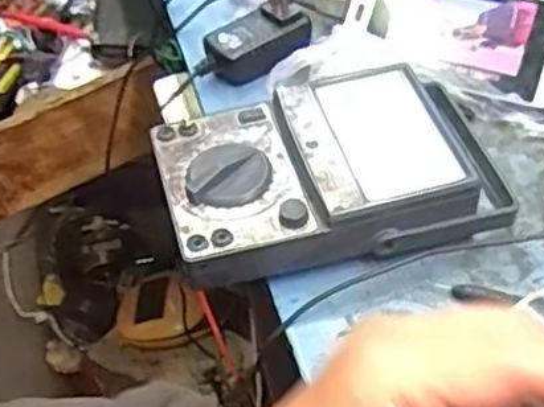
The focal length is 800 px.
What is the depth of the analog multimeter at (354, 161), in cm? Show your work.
Edges: (166, 204), (478, 143)
Physical size ~ 18.5 cm
Size in pixels = sqrt((478 - 166)**2 + (204 - 143)**2) = 318 px
Depth = focal length * physical size / size in pixels = 800 * 18.5 / 318 = 46.5 cm
